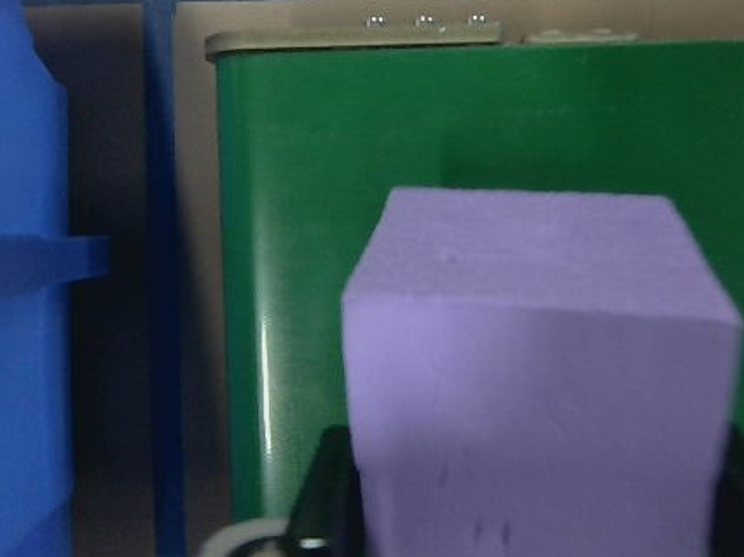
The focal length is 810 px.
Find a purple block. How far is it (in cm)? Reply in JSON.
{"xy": [542, 343], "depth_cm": 12.2}
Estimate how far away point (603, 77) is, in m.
0.23
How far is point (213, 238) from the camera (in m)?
0.28
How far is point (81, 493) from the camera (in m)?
0.27
